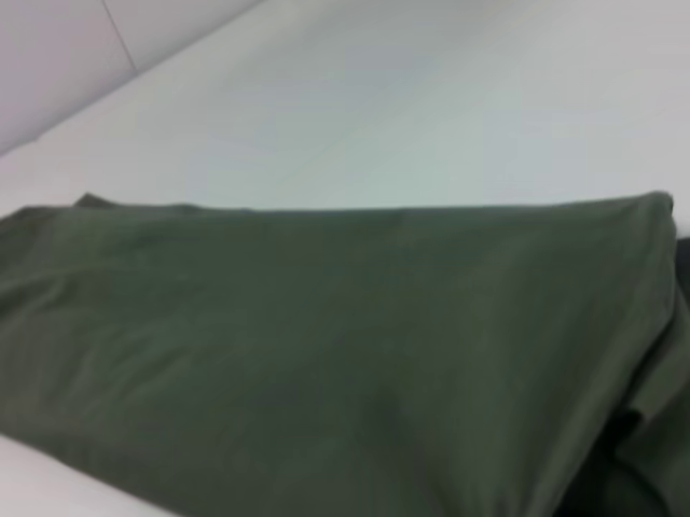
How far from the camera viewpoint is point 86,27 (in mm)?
996

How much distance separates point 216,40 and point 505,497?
1062mm

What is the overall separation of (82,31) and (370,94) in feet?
1.841

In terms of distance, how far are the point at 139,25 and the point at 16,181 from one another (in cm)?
40.6

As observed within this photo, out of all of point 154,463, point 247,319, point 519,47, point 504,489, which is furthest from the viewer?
point 519,47

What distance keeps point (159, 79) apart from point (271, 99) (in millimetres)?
356

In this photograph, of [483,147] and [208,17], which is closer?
[483,147]

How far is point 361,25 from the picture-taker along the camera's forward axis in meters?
0.916

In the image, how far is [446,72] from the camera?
0.647m

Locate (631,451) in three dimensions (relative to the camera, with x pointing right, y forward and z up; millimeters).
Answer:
(100, 235, -68)

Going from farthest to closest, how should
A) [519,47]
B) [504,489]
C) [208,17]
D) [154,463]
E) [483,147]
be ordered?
[208,17], [519,47], [483,147], [154,463], [504,489]

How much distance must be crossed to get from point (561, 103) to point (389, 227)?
201mm

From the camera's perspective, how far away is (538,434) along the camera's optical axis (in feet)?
0.807

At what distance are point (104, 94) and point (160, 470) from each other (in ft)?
2.887

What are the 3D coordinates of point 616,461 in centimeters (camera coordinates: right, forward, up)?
(9.4, 23.5, -7.2)

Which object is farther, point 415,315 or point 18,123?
point 18,123

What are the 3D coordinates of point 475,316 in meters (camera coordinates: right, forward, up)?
(0.059, 0.309, -0.027)

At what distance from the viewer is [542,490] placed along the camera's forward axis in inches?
8.99

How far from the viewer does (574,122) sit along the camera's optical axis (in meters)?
0.473

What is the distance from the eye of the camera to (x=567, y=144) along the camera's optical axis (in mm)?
447

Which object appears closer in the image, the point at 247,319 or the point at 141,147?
the point at 247,319

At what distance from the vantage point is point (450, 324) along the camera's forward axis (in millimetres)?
310

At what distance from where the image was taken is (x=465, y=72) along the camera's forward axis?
0.632m
